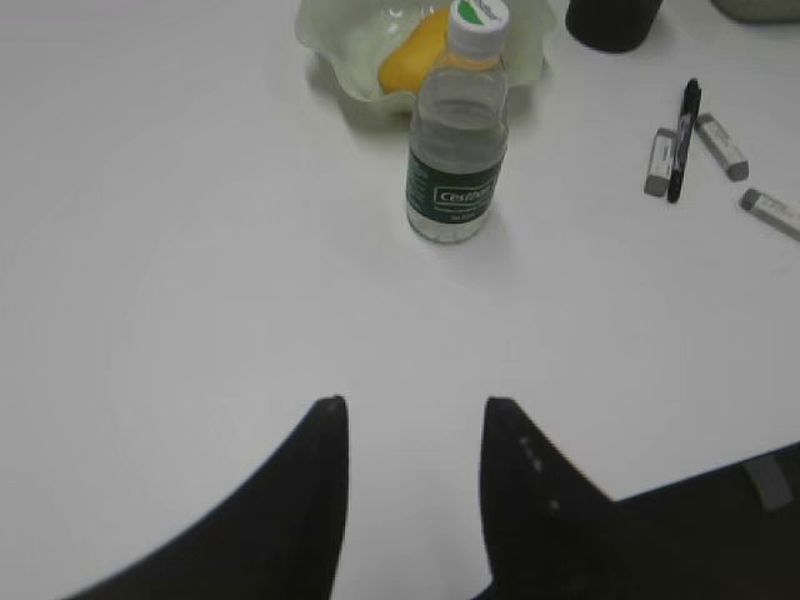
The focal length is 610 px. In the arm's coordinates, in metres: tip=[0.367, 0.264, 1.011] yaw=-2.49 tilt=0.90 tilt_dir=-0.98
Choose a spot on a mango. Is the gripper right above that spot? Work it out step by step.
Mango: at (404, 71)
Going straight down, the gripper lands at: (370, 565)
Offset right in the picture ≈ 0.015 m
Offset up in the picture ≈ 0.347 m
Picture right, in the arm's axes = (cos(yaw), sin(yaw)) = (cos(-2.49), sin(-2.49)) = (-0.795, -0.606)
Picture up, in the arm's axes = (-sin(yaw), cos(yaw)) = (0.606, -0.795)
Move = offset right × picture right + offset up × picture up = 0.015 × (-0.795, -0.606) + 0.347 × (0.606, -0.795) = (0.198, -0.285) m
New position = tip + move = (0.367, 0.264) + (0.198, -0.285) = (0.565, -0.021) m
Distance to move = √(0.198² + (-0.285)²) = 0.347 m
Lined up (within 0.02 m)? 0.347 ≥ 0.02, so no
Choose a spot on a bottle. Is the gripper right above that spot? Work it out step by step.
Bottle: at (459, 130)
Going straight down, the gripper lands at: (370, 565)
Offset right in the picture ≈ 0.042 m
Offset up in the picture ≈ 0.220 m
Picture right, in the arm's axes = (cos(yaw), sin(yaw)) = (cos(-2.49), sin(-2.49)) = (-0.795, -0.606)
Picture up, in the arm's axes = (-sin(yaw), cos(yaw)) = (0.606, -0.795)
Move = offset right × picture right + offset up × picture up = 0.042 × (-0.795, -0.606) + 0.220 × (0.606, -0.795) = (0.100, -0.200) m
New position = tip + move = (0.367, 0.264) + (0.100, -0.200) = (0.467, 0.064) m
Distance to move = √(0.100² + (-0.200)²) = 0.224 m
Lined up (within 0.02 m)? 0.224 ≥ 0.02, so no
